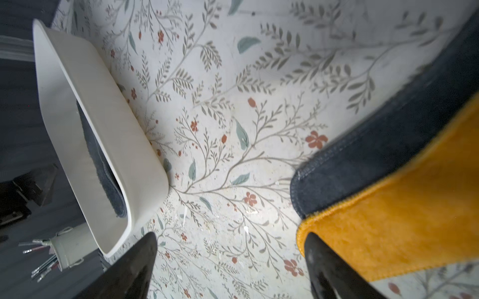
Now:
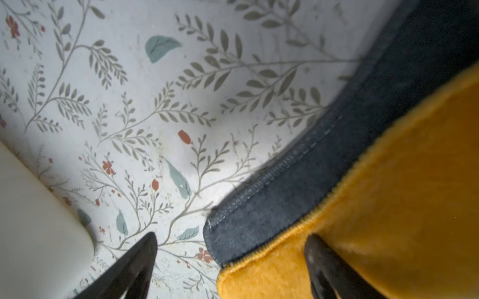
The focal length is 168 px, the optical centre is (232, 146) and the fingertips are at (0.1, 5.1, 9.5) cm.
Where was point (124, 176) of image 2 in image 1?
[203, 132]
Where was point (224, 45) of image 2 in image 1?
[288, 40]
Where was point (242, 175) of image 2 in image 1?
[288, 130]
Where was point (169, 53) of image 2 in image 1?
[252, 47]
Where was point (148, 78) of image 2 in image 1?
[235, 63]
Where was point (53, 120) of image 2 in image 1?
[166, 93]
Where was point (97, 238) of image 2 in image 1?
[172, 183]
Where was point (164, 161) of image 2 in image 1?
[234, 120]
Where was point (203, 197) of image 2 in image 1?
[257, 148]
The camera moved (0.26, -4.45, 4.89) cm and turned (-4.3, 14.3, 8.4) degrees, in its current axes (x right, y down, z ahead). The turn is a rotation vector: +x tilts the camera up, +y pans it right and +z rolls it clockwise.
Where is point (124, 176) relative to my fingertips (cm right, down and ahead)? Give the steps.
In image 1: (203, 132)
Lens distortion: small
Corrected for the turn = (203, 132) rotated by (4.3, -14.3, -8.4) degrees = (154, 126)
Disparity in y = 126 - 176 = -50 px
Pixels from centre = 126 - 146 = -20 px
Depth = (focal length · move down - pixels from centre · move ahead) / disparity = (168 · (-4.45) - (-20) · 4.89) / (-50) = (-747.6 - (-97.8)) / (-50) = -649.8 / (-50) = 13.0 cm
Right of the camera = (x - centre x) · depth / focal length = (124 - 232) · 13.0 / 168 = -8.4 cm
Down from the camera = (y - centre y) · depth / focal length = (176 - 146) · 13.0 / 168 = 2.3 cm
Offset = (right, down, depth) - fingertips = (-8.4, 2.3, 13.0) - (0.1, 5.1, 9.5) = (-8.5, -2.8, 3.5) cm
Between the fingers? no
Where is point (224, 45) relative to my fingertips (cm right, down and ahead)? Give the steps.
In image 1: (288, 40)
Lens distortion: small, but non-square pixels can throw off triangulation
Depth by eye ≈ 8.0 cm
Right of the camera ≈ -0.4 cm
Down from the camera ≈ -4.5 cm
Offset = (right, down, depth) - fingertips = (-0.4, -4.5, 8.0) - (0.1, 5.1, 9.5) = (-0.5, -9.6, -1.5) cm
Between the fingers? no
